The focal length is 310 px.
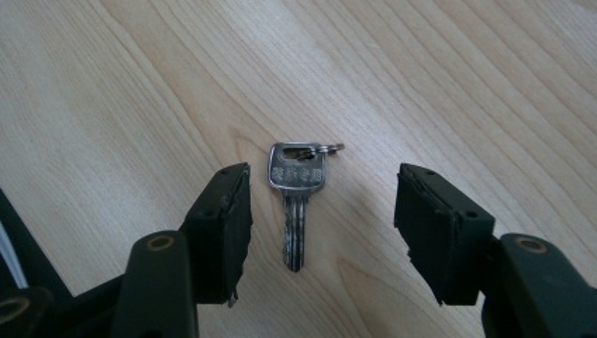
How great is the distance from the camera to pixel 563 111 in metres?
0.134

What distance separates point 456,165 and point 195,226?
0.113 meters

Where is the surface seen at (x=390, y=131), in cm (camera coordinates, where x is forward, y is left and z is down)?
(13.6, -4.1, -1.6)

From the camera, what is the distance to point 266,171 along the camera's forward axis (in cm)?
13.6

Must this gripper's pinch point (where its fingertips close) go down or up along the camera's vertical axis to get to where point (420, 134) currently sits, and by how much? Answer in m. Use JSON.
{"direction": "up", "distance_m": 0.022}

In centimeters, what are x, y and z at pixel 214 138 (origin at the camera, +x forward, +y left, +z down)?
(13.8, 3.8, -1.4)

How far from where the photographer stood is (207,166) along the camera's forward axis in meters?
0.137

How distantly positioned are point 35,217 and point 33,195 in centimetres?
1.0

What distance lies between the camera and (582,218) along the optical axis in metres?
0.129

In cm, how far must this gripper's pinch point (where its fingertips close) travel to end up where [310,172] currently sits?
1.5

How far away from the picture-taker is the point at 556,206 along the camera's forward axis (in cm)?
13.0

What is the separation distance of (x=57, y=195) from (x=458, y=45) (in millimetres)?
195

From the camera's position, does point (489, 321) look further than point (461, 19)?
No

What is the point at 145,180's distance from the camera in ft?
0.451

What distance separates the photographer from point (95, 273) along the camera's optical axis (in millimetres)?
134

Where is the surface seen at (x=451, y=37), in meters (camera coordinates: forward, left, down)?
(0.140, -0.070, -0.060)

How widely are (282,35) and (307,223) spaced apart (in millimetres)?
87

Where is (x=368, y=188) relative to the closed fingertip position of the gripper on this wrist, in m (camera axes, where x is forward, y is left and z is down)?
(0.021, -0.022, 0.002)

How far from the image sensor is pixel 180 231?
2.76 inches

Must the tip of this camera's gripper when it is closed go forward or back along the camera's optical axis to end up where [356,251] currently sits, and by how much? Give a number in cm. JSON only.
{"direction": "forward", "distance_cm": 1.8}

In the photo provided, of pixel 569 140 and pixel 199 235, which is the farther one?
pixel 569 140

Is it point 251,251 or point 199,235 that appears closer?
point 199,235

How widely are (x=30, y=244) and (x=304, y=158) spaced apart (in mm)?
129

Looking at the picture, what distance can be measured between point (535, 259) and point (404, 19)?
0.391ft

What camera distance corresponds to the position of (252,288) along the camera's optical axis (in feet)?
0.429
